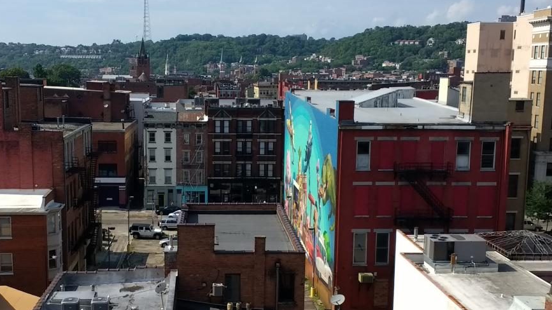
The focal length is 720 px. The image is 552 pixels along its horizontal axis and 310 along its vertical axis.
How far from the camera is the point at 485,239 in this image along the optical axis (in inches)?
1450

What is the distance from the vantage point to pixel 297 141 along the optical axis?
2644 inches

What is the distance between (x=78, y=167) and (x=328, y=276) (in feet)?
66.0

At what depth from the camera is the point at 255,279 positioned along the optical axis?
34.7 m

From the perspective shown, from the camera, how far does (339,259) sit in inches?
1817

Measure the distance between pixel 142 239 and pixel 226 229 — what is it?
31847 mm

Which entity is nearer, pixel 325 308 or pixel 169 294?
pixel 169 294

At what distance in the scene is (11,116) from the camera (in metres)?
50.6

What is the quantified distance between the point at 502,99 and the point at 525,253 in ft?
46.7

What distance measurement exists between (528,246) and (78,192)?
3254 cm

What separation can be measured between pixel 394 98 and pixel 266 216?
2119 cm

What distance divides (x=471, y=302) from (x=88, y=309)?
49.7 feet

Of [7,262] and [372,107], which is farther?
[372,107]

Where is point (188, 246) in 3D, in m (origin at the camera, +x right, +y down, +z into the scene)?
(-4.19, 4.39, 34.08)

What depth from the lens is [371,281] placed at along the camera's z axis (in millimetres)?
46125

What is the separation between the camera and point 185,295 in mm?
34098

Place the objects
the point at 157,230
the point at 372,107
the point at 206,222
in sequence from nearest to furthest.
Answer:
the point at 206,222
the point at 372,107
the point at 157,230

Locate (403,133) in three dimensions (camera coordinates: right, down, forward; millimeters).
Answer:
(7918, -1342, 45324)

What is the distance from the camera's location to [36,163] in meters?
48.0

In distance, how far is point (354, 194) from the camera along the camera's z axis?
45745 millimetres

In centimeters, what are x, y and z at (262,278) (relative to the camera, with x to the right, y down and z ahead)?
(-65, 605, 3473)

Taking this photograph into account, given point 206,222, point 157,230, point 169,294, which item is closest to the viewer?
point 169,294

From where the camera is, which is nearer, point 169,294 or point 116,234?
point 169,294
